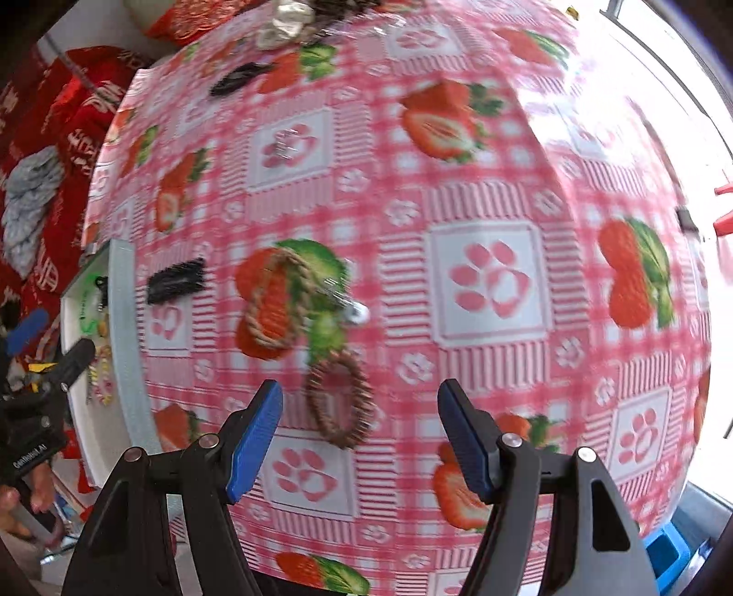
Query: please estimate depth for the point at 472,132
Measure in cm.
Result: 15.6
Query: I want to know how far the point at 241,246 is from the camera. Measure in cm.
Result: 19.2
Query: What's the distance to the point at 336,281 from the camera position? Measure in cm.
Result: 17.2
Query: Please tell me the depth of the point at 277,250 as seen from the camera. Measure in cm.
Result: 18.4
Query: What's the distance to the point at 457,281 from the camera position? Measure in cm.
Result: 15.4
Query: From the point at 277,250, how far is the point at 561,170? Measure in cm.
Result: 20.8
